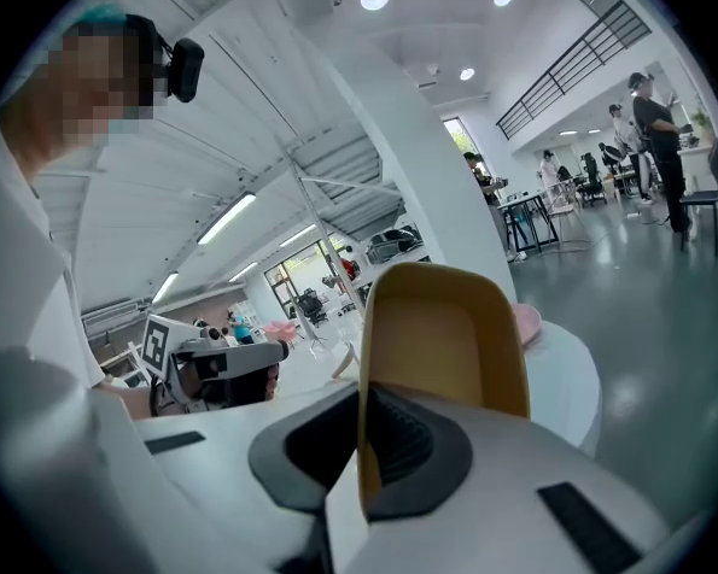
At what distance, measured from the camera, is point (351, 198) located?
2.963ft

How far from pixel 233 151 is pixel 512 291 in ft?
8.831

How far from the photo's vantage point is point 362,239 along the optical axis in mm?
2390

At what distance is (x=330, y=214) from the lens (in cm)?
97.8

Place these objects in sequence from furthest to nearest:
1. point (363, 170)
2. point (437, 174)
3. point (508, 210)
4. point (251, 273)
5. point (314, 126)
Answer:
point (251, 273)
point (508, 210)
point (314, 126)
point (363, 170)
point (437, 174)

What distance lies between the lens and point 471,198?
578 millimetres

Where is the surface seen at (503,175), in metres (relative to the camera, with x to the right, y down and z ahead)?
(4.627, -3.624, 4.346)

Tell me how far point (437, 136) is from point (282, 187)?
2817mm

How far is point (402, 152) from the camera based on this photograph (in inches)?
22.75

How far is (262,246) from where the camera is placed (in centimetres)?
407.9

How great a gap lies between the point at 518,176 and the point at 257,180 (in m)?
6.697

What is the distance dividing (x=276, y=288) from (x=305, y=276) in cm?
95.0

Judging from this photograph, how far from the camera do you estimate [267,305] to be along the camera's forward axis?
5.175m

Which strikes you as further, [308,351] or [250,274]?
[250,274]

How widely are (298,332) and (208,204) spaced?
12.615 ft

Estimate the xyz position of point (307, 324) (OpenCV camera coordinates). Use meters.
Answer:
(-0.932, 0.681, 3.159)

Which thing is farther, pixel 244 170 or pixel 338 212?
pixel 244 170

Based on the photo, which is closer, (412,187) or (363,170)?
(412,187)

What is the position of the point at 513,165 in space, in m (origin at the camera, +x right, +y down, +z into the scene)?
(4.668, -3.728, 3.879)

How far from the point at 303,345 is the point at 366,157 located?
3.790 metres

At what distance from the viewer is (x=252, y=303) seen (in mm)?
5225

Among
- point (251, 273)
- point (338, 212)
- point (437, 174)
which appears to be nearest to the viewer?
point (437, 174)

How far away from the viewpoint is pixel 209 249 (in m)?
3.100
